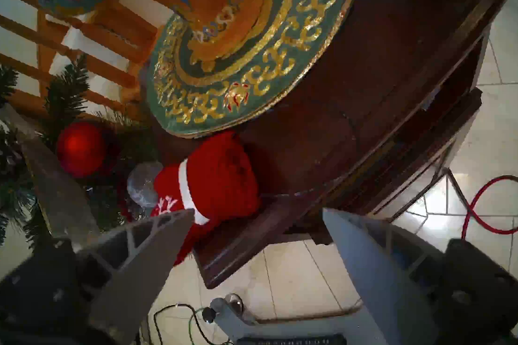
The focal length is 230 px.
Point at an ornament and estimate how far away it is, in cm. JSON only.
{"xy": [141, 180], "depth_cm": 35.3}
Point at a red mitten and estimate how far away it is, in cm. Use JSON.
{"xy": [213, 183], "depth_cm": 12.1}
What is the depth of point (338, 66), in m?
0.134
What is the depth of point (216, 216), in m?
0.129
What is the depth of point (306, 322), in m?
0.638
